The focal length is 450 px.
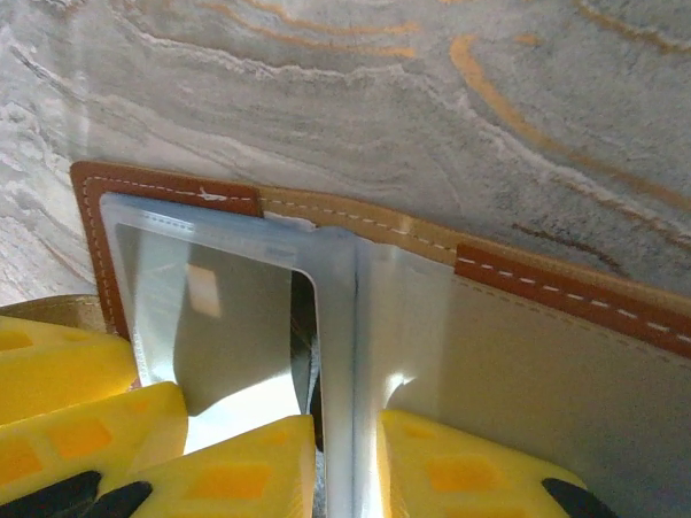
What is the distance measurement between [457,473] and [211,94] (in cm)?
8.3

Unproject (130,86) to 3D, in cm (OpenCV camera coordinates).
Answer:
(-4.7, -3.8, 9.8)

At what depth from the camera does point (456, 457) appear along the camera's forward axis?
7.1 cm

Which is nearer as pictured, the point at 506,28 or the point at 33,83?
the point at 506,28

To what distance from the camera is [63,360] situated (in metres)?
0.114

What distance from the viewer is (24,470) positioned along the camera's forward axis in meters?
0.076

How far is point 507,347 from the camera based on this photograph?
0.073 meters

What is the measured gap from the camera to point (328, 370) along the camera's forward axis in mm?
87

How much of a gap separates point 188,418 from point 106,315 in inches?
1.60

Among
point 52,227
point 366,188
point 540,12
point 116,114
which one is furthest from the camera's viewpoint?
point 52,227

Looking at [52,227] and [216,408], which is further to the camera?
[52,227]

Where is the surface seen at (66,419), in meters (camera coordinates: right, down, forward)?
(-0.056, 0.032, 0.088)

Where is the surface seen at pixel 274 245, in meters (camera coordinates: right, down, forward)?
(-0.013, -0.003, 0.082)

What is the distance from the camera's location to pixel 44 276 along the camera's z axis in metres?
0.146

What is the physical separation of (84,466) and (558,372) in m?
0.083

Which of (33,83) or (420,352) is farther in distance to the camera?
(33,83)

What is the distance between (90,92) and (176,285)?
50 millimetres

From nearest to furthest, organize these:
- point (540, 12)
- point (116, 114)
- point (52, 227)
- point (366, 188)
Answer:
point (540, 12), point (366, 188), point (116, 114), point (52, 227)

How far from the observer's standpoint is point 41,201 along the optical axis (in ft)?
0.427

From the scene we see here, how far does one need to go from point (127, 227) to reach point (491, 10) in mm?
85

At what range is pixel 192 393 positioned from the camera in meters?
0.111

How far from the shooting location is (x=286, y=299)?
85 mm

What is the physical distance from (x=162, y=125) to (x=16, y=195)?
7.2 cm
